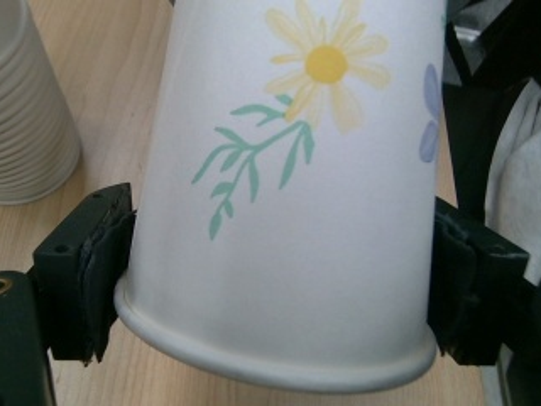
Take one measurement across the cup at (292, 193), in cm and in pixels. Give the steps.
True span ≈ 5.8 cm
Endpoints: (143, 190), (434, 197)
Apparent span = √((434 - 143)² + (197 - 190)²) = 291 px
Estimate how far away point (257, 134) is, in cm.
6.4
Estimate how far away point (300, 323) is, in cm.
6.3
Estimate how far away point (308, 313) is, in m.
0.06
